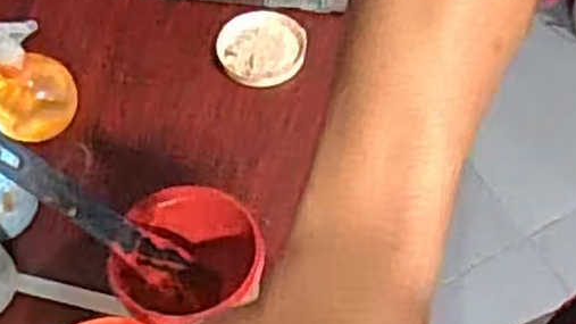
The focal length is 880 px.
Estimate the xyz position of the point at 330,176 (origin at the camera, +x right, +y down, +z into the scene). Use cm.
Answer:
(1.7, 0.6, 34.2)

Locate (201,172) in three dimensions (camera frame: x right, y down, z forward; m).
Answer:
(-0.097, 0.011, 1.003)

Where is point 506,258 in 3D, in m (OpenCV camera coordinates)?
(0.413, 0.182, 1.633)

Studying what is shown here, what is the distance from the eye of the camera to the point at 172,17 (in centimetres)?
105.8

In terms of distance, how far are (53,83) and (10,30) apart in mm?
86

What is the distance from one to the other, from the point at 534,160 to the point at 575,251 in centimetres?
20.5

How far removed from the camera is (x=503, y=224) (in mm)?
1672

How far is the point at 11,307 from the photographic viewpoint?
0.884m

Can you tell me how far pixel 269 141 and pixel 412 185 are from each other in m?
0.679

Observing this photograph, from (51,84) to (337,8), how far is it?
0.346 metres

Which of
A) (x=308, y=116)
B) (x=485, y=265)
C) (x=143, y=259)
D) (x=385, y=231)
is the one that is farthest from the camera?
(x=485, y=265)

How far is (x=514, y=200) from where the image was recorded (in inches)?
66.55

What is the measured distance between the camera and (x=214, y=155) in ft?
3.280

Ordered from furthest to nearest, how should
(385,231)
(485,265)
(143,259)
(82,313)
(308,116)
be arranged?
(485,265) > (308,116) > (82,313) > (143,259) > (385,231)

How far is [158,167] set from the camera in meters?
0.997

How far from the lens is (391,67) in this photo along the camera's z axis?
339 millimetres

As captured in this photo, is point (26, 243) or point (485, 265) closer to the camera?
point (26, 243)

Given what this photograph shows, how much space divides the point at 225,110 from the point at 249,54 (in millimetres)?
75

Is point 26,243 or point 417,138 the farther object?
point 26,243

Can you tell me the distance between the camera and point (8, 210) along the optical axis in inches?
34.68

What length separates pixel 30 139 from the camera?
3.126ft

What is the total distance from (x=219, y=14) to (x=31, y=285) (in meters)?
0.387

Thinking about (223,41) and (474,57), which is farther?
(223,41)
